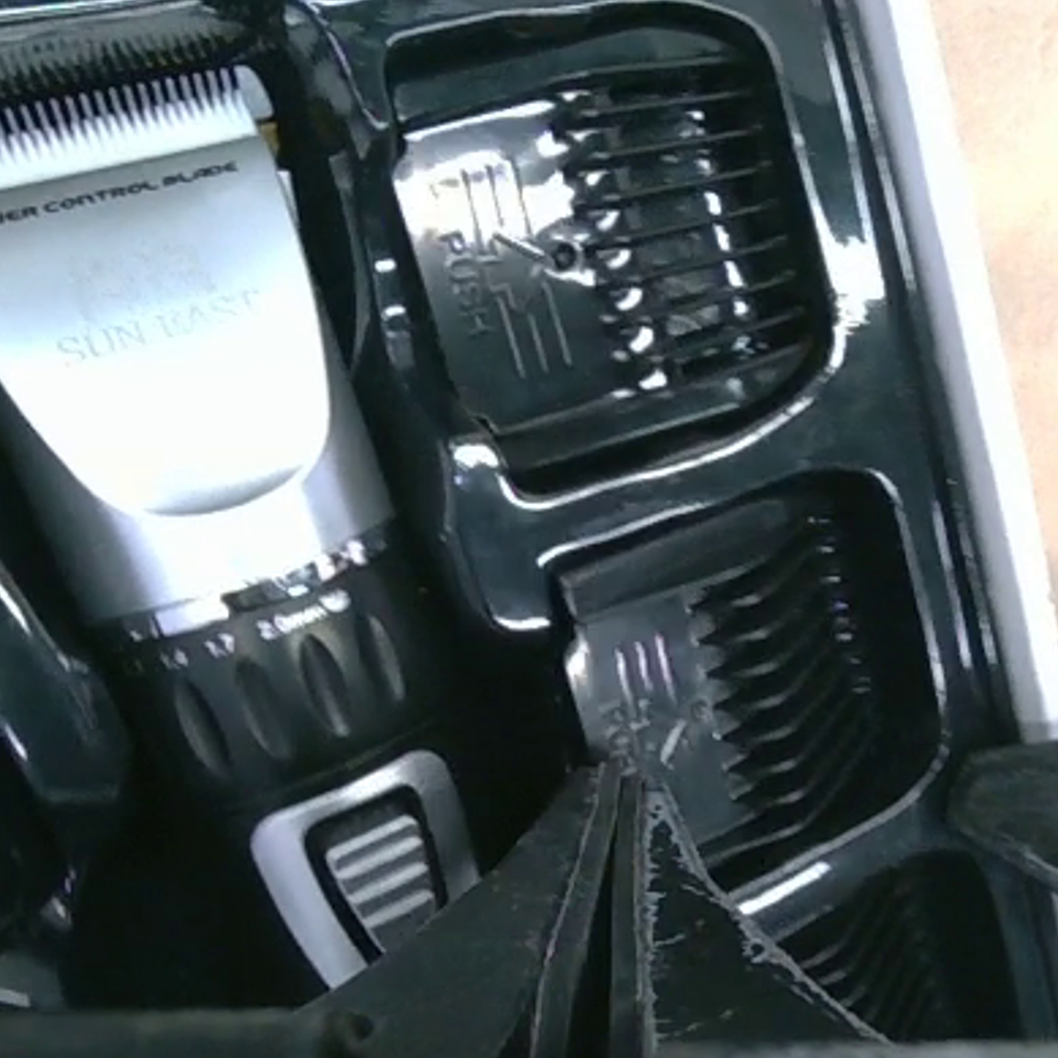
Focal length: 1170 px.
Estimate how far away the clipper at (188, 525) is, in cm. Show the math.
True span ≈ 3.4 cm
Edges: (65, 575), (371, 453)
Span in pixels = √((371 − 65)² + (575 − 453)²) = 329 px
Depth = focal length × true span / span in pixels = 1170 × 3.4 / 329 = 12.1 cm
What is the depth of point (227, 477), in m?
0.123
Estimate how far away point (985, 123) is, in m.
0.230
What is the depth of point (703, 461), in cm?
14.4
